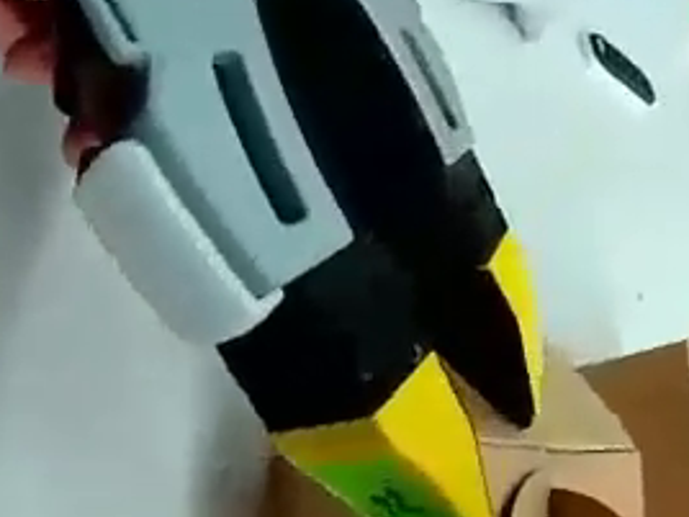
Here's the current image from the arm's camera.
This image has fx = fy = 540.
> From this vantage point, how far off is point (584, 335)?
297 mm.
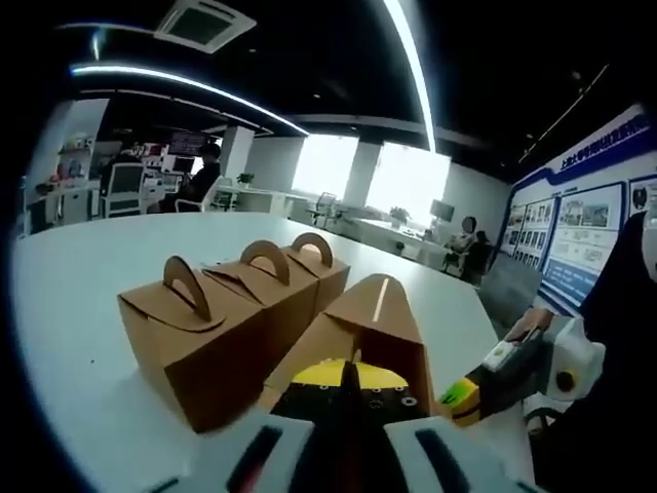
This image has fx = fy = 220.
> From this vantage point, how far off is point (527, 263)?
1950 mm.
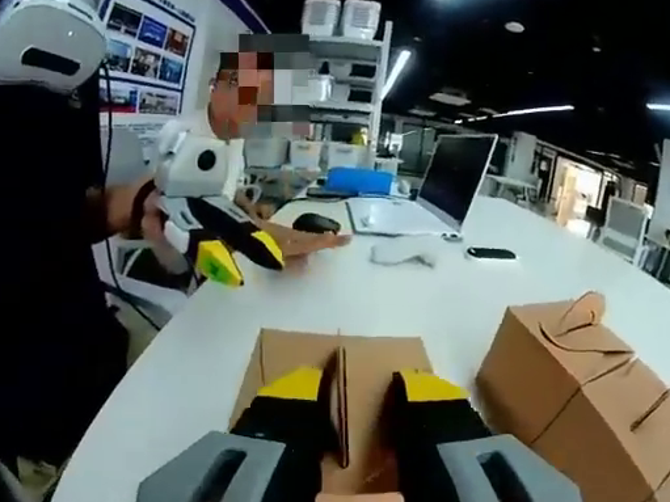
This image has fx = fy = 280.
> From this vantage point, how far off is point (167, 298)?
432 mm.
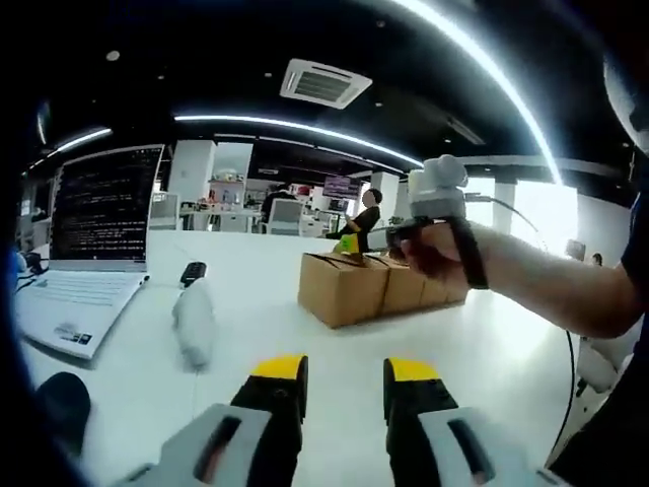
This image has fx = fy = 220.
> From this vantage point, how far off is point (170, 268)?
357 mm.
